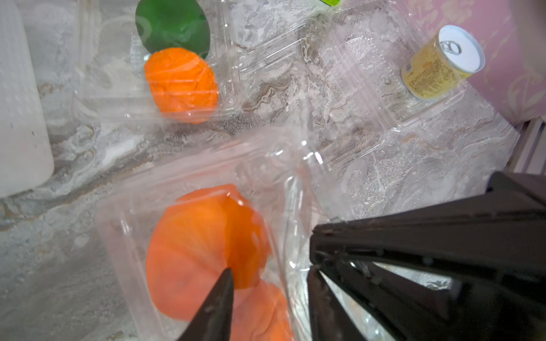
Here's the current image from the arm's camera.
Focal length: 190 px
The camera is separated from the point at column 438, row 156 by 28.7 centimetres.
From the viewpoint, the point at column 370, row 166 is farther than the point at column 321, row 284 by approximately 17.7 centimetres.
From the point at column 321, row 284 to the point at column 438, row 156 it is 31.6 centimetres.
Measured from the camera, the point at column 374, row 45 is 32.2 centimetres away.
